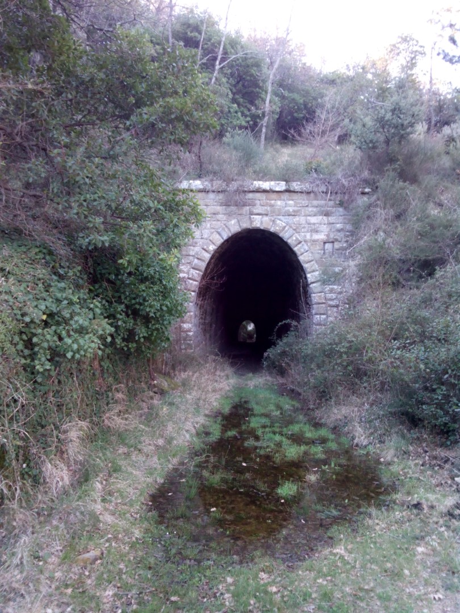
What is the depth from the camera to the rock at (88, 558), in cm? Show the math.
Edge pixels: (75, 562), (102, 551)
Actual size parallel to the image plane ≈ 23.4 cm
Size in the image = √((102 − 75)² + (562 − 551)²) = 29 px
Focal length ≈ 490 px
Depth = focal length × actual size / size in the image = 490 × 23.4 / 29 = 395.4 cm
